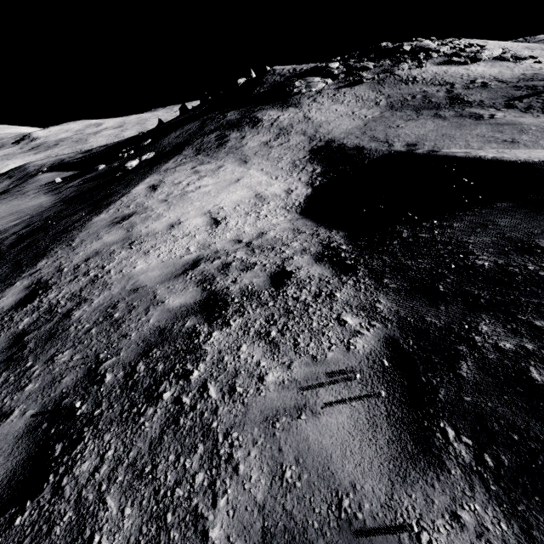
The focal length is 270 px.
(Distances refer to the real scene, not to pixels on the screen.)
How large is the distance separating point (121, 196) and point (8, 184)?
6425 centimetres

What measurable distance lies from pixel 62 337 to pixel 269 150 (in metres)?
11.5

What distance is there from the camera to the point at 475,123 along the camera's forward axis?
10.6 metres

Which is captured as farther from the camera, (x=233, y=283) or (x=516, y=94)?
(x=516, y=94)

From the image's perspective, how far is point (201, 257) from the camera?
552cm

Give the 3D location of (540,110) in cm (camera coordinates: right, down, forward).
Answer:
(1055, -634, 1070)

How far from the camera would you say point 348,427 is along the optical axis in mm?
1928

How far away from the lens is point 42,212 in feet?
42.9

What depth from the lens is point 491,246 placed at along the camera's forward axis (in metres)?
3.65

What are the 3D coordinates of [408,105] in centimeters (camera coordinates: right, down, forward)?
(761, -927, 1517)

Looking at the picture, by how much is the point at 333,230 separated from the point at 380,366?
4.14m

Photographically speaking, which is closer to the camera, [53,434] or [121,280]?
[53,434]

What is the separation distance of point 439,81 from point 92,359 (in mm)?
23438

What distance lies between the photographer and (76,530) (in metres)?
1.77

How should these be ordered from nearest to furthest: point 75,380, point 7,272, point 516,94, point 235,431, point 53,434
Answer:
point 235,431, point 53,434, point 75,380, point 7,272, point 516,94

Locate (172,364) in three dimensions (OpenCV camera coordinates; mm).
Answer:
(-1040, 969, 2857)

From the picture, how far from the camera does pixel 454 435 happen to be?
179cm

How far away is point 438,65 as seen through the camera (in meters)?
20.3

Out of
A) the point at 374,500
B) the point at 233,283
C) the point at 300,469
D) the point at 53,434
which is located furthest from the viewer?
the point at 233,283

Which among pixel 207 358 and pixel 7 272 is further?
pixel 7 272

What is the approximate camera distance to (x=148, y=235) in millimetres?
6711

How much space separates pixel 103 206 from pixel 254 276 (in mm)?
7834

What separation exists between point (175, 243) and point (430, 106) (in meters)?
15.4
